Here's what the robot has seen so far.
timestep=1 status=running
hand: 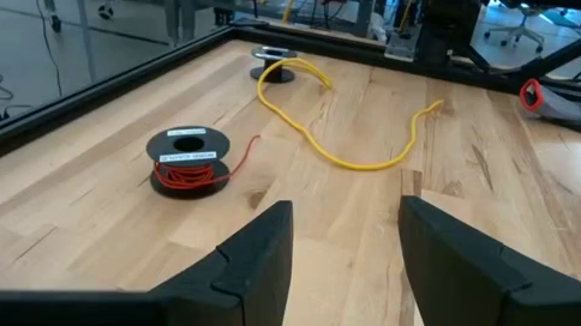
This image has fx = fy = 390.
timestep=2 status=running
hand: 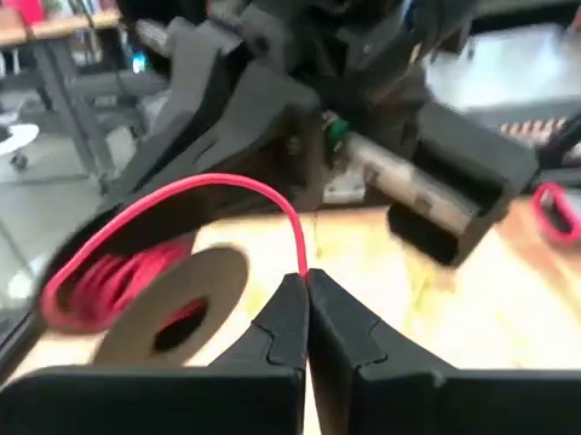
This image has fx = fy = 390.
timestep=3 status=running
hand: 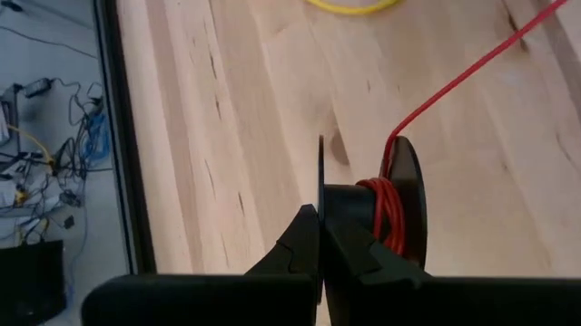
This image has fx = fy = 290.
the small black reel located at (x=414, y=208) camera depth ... 0.108 meters.
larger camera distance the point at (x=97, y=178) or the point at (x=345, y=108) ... The point at (x=97, y=178).
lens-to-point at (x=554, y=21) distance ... 0.154 meters.
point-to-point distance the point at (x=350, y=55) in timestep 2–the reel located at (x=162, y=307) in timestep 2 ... 0.106 meters.
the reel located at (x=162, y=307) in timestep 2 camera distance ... 0.125 meters.
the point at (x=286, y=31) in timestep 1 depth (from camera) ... 0.732 meters.
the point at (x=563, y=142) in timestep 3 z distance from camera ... 0.150 meters.
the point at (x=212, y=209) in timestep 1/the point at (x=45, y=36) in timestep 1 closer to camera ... The point at (x=212, y=209) in timestep 1.
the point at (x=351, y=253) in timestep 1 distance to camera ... 0.285 meters.
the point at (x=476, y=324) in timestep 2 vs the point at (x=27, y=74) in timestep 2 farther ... The point at (x=27, y=74) in timestep 2.
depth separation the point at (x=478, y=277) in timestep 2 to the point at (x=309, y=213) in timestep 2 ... 0.133 meters.
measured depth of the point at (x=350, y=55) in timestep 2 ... 0.137 meters.
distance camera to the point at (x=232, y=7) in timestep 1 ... 2.605 meters.
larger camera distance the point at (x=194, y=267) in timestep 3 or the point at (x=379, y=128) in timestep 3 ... The point at (x=194, y=267) in timestep 3.
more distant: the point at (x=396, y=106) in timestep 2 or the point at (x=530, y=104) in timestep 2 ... The point at (x=530, y=104) in timestep 2.
